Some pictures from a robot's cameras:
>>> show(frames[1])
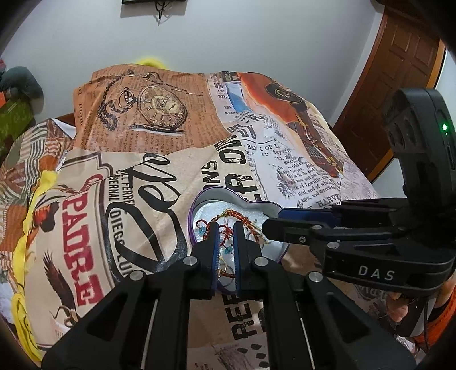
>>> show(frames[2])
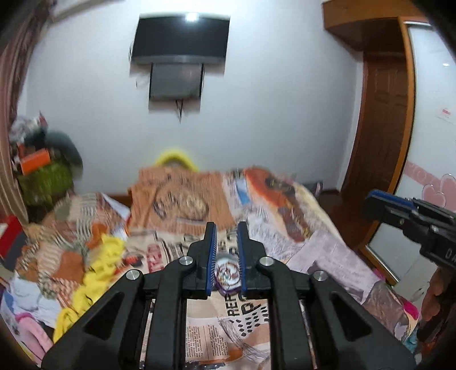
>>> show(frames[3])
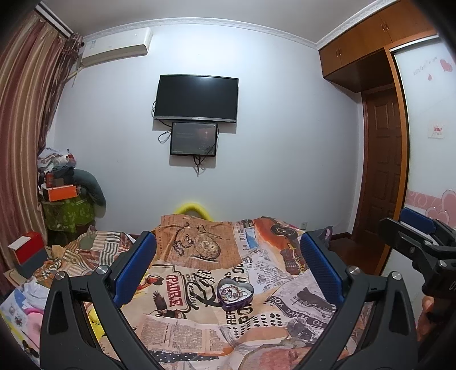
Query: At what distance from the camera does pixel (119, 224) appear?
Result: 58.2 inches.
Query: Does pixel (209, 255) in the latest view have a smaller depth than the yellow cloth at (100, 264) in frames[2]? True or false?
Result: False.
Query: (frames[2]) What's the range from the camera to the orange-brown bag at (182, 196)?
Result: 25.1 inches.
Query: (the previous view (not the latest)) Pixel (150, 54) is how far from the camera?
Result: 36.6 inches.
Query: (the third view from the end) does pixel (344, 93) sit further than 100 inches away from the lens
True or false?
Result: False.
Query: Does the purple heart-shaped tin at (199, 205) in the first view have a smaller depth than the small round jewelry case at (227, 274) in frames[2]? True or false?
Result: True.
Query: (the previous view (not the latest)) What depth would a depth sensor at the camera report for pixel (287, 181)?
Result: 33.3 inches.
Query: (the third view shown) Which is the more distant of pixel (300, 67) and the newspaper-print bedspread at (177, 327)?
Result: Pixel (300, 67).
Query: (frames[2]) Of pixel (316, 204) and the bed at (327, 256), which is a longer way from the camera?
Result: Pixel (316, 204).
